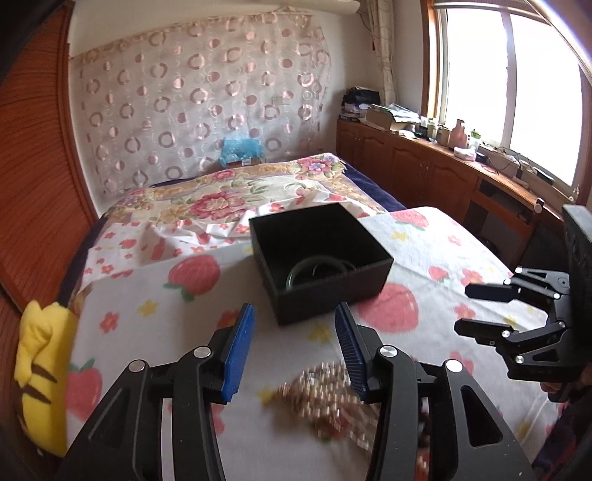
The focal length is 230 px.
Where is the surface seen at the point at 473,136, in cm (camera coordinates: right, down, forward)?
(122.5, -79.0, 105.3)

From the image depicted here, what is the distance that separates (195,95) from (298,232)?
1863 mm

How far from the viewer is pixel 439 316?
0.225m

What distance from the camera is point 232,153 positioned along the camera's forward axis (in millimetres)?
1816

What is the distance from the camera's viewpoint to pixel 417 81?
1327 millimetres

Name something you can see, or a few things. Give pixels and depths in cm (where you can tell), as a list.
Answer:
- pale green bangle (296, 272)
- black open box (370, 272): 21.6 cm
- yellow plush toy (44, 374)

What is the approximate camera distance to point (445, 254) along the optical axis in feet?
1.024

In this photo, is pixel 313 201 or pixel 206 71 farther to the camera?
pixel 206 71

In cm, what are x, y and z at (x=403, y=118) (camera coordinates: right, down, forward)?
(81.8, -100.7, 136.8)

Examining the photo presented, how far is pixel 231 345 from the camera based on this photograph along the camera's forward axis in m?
0.081

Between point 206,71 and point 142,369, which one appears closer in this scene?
point 142,369

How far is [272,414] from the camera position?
0.510 ft

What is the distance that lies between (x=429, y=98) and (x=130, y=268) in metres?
2.245

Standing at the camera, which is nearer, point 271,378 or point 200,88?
point 271,378

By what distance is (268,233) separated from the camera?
0.293 m

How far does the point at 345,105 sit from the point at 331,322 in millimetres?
2255

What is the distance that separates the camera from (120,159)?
142.2cm

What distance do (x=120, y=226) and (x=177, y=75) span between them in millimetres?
1384
